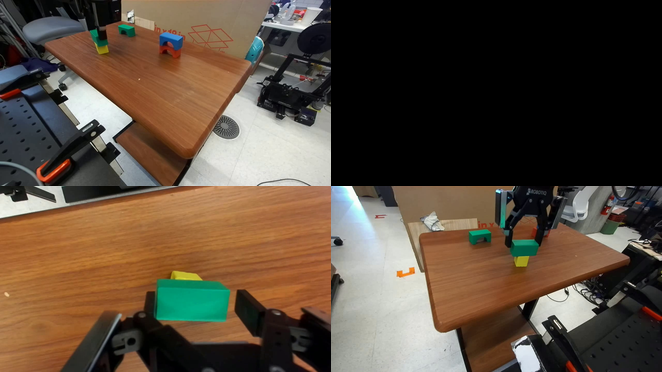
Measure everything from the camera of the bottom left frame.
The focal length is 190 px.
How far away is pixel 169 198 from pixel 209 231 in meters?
0.055

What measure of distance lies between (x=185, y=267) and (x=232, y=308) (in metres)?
0.076

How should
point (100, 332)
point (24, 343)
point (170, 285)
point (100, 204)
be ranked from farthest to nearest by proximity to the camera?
1. point (24, 343)
2. point (100, 204)
3. point (170, 285)
4. point (100, 332)

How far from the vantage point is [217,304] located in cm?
15.3

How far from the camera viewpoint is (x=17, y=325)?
221 millimetres

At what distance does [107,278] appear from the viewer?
21.2 centimetres

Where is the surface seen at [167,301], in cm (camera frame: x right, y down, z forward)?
(0.1, 1.7, 15.0)

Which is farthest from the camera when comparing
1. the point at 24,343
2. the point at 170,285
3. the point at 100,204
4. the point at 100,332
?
the point at 24,343

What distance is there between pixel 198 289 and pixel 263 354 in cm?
8.0

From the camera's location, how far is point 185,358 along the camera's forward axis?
0.074 m

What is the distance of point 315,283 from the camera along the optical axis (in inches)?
8.77

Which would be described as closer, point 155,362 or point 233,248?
point 155,362

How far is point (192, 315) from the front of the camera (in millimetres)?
153

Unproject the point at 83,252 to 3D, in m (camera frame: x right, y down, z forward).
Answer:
(-0.088, -0.029, 0.205)

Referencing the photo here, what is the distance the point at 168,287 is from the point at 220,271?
3.55 inches

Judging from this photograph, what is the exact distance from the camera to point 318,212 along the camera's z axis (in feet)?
0.671

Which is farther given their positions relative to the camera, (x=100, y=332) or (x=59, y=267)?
(x=59, y=267)

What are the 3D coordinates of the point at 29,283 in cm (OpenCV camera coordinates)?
(-15.1, 0.5, 21.0)

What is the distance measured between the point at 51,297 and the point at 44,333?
48 millimetres

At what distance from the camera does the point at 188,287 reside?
0.154 metres

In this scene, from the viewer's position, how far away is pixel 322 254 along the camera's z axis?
21.5cm

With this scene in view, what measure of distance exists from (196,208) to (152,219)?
4.8 cm

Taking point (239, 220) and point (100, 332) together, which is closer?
point (100, 332)
